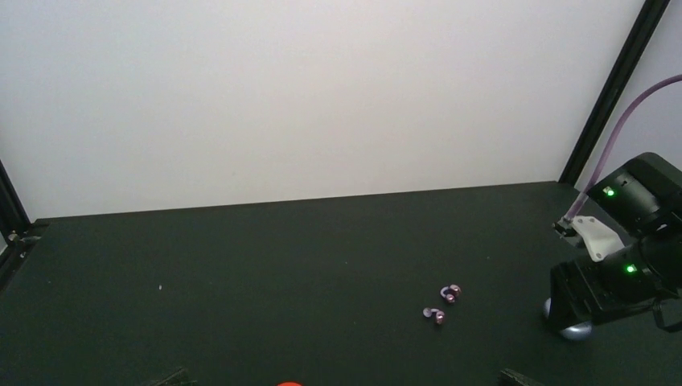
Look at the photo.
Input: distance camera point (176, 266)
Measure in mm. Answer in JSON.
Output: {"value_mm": 517}
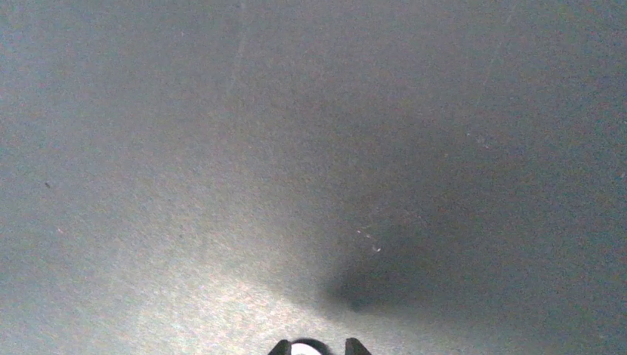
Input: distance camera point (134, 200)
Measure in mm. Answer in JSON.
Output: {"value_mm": 141}
